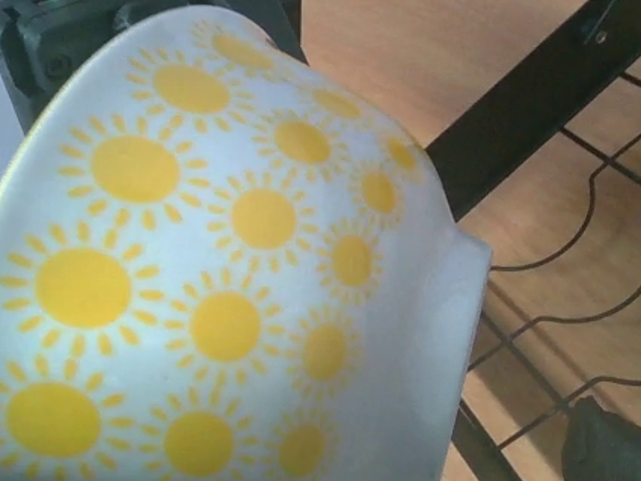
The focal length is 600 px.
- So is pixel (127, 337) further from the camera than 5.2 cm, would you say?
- Yep
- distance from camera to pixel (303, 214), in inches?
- 3.2 in
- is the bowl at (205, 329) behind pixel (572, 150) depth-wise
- Nope
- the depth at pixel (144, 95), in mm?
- 78 mm
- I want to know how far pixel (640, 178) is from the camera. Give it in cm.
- 28.0 cm
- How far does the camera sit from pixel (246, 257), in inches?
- 3.0 in
